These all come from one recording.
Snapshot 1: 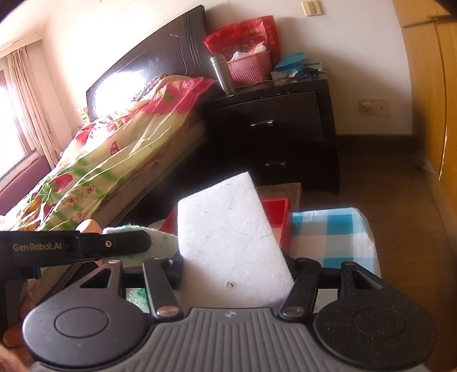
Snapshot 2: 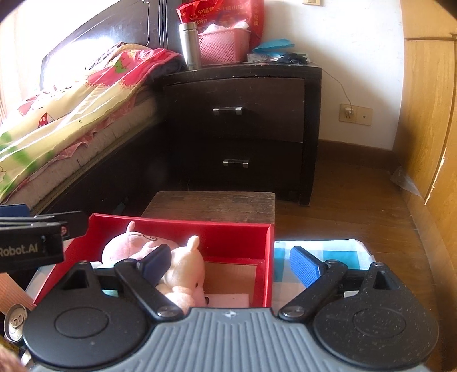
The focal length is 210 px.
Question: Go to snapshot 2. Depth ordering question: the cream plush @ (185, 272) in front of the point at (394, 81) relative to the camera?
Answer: yes

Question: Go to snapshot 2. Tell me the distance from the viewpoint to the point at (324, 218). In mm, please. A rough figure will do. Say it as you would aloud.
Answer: six hundred ninety-eight millimetres

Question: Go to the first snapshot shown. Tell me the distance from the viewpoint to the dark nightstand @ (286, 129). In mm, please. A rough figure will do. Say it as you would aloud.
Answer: seven hundred fifty-four millimetres

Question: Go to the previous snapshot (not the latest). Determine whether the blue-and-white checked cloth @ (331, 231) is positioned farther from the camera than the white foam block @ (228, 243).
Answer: yes

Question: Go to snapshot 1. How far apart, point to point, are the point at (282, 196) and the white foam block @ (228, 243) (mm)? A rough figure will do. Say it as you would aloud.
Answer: four hundred seventy-three millimetres

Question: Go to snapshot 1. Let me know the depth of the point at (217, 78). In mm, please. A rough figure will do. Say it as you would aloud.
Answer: nine hundred seventy-one millimetres

